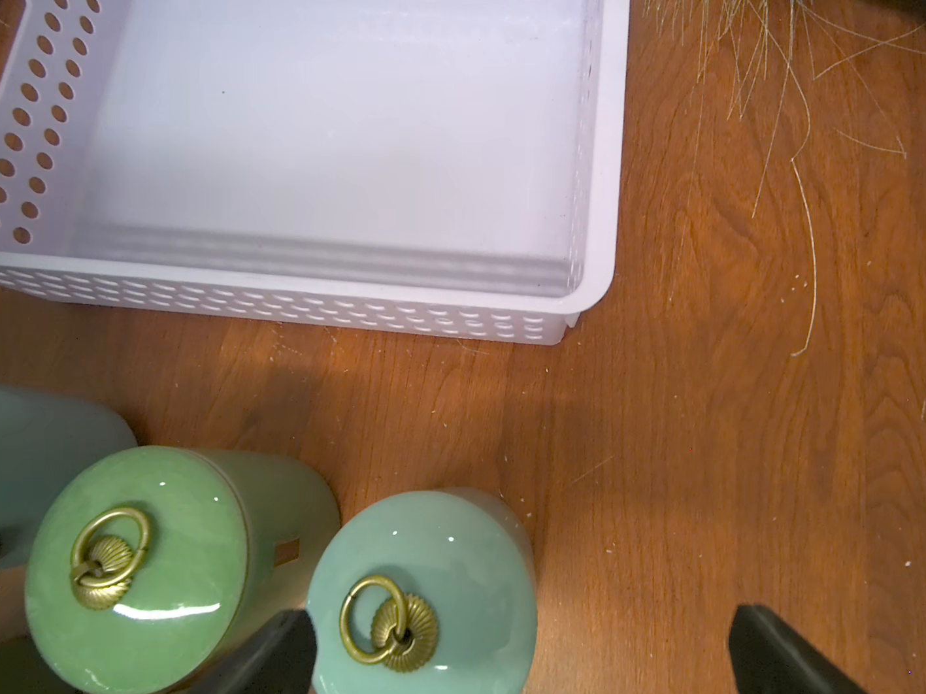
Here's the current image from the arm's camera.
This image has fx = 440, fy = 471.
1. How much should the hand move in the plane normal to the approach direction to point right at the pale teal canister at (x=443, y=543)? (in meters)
0.029 meters to the left, 0.020 meters down.
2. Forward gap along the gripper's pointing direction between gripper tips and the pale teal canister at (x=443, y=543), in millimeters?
46 millimeters.
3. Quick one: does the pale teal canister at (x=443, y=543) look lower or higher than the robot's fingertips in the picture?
Higher.
